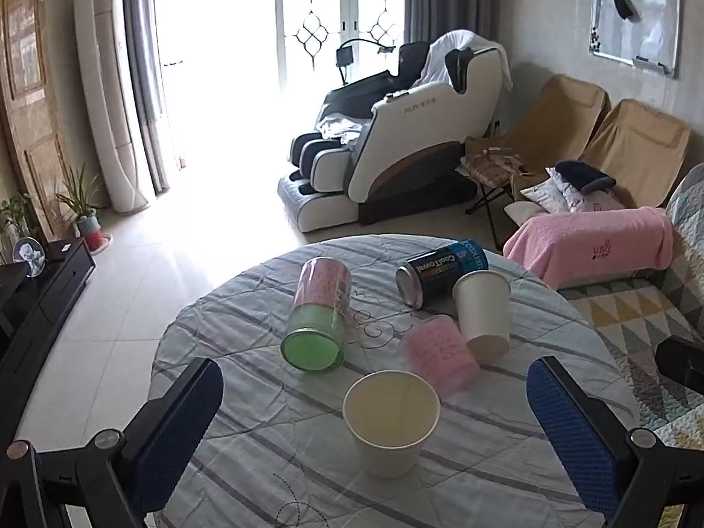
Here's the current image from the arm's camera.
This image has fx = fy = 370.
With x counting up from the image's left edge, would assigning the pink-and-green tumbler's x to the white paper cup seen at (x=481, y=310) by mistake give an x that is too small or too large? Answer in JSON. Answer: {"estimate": "too small"}
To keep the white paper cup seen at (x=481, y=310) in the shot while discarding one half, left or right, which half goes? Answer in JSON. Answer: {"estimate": "left"}
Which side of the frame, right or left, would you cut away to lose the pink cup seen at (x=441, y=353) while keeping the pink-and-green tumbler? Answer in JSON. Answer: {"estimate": "right"}
